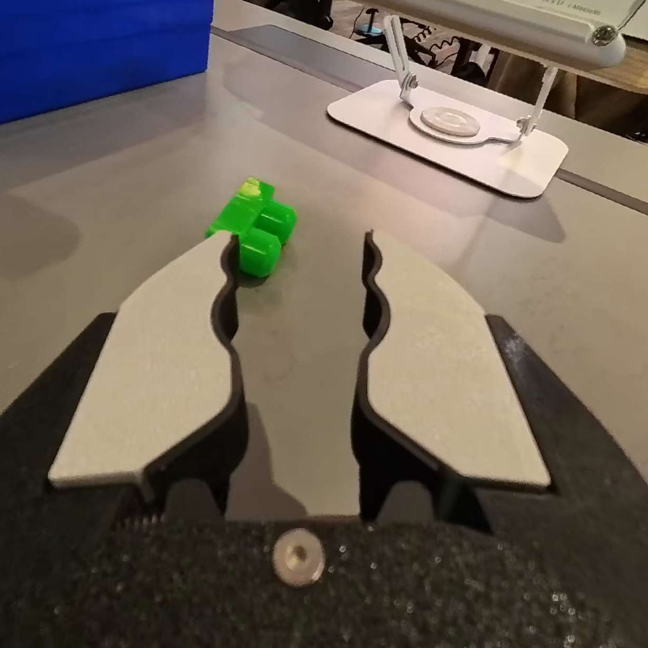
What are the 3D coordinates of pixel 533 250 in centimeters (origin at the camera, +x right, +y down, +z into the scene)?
(15.3, -5.9, 31.3)

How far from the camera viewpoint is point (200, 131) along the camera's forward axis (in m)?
0.352

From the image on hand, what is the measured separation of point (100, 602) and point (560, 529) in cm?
5.7

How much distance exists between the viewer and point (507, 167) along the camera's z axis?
386 millimetres

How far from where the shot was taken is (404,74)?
43.0cm

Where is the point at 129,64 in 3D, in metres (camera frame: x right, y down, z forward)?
(-0.186, -0.251, 0.360)

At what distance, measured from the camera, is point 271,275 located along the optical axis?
254mm

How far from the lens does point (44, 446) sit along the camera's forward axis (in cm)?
6.6

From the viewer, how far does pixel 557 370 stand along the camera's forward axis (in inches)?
9.64

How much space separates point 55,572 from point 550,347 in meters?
0.261

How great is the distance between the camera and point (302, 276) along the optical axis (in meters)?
0.258

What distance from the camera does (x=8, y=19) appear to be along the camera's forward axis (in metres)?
0.262

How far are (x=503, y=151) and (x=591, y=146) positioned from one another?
127 mm

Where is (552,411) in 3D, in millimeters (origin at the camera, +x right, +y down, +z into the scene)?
(38, 13, 76)

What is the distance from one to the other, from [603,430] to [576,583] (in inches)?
1.03

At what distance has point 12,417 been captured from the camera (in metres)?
0.070
